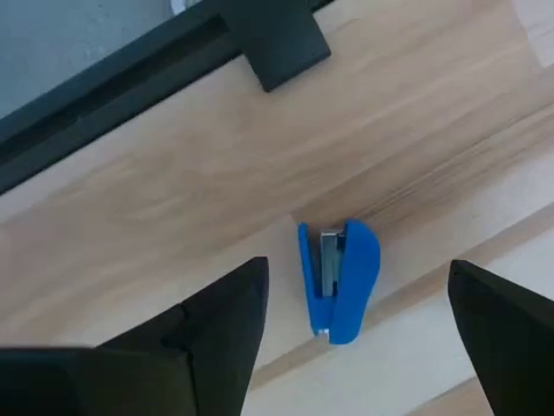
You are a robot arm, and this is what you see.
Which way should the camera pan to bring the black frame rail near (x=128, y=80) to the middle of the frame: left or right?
Left
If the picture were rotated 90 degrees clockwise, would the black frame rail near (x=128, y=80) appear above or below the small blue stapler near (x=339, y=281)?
Above
